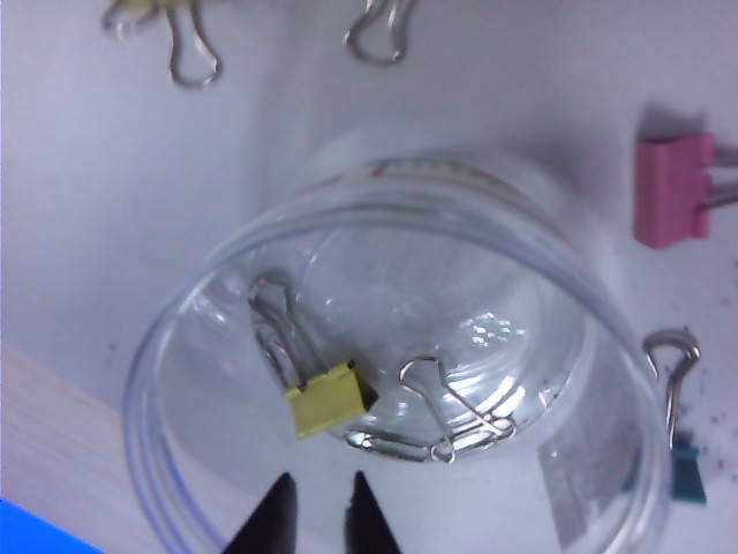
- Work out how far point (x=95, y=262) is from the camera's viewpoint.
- That's 17 cm.
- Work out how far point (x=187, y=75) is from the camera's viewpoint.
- That's 14 cm.
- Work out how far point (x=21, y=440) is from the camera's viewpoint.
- That's 19 cm.
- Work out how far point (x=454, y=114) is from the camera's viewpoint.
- That's 14 cm.
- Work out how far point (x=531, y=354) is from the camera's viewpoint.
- That's 15 cm.
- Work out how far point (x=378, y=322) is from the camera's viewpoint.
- That's 16 cm.
